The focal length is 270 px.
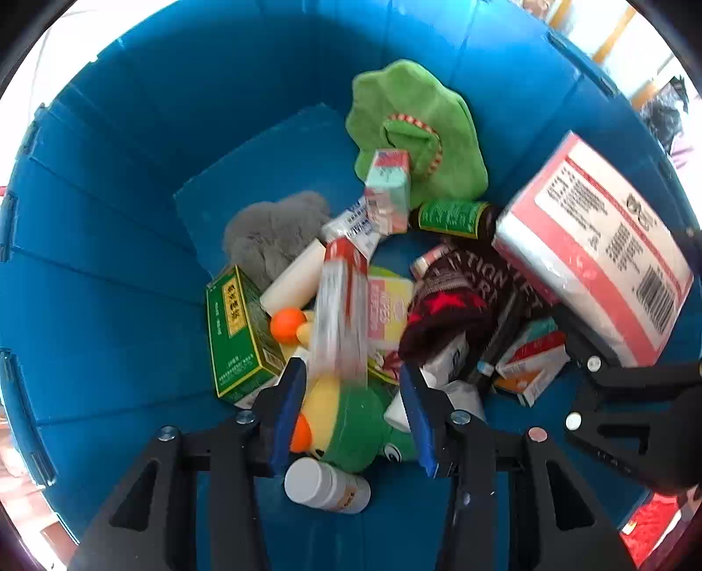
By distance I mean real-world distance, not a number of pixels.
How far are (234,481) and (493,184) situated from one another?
11.85 inches

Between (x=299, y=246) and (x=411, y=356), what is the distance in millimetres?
169

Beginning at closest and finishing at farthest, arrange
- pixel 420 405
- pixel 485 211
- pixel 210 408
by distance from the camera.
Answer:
pixel 420 405 → pixel 210 408 → pixel 485 211

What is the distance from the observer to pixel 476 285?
232 millimetres

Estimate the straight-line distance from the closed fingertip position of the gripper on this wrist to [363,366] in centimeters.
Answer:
10.1

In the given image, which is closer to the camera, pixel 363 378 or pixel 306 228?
pixel 363 378

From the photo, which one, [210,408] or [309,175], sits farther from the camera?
[309,175]

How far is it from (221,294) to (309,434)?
0.175 metres

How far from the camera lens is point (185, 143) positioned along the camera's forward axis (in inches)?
11.98

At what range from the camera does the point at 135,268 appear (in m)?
0.200

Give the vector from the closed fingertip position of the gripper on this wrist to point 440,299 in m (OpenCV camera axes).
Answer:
(0.072, -0.033, 0.073)

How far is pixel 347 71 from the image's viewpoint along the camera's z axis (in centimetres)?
27.3

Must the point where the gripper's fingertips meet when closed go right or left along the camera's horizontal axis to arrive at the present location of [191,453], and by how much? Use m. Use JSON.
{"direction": "left", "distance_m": 0.048}

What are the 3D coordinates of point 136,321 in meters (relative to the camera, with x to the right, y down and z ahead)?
(-0.170, 0.020, 0.167)

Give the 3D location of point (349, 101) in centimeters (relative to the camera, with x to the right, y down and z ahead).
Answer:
(0.0, -28.8, 32.4)

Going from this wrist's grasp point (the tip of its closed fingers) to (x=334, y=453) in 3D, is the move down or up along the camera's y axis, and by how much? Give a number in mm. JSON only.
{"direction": "down", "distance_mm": 95}

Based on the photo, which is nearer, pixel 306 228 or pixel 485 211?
pixel 485 211

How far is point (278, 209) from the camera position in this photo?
1.027ft

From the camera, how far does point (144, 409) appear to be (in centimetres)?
12.5

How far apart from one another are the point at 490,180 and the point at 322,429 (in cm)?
28.7

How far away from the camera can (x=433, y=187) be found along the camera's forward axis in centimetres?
28.1

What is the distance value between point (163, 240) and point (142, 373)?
0.681ft

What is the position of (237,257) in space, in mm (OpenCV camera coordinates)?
(-133, -47, 301)

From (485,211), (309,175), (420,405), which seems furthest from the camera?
(309,175)

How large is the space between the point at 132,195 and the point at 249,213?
0.173m

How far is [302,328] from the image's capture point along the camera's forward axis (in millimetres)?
243

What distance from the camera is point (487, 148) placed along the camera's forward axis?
210 millimetres
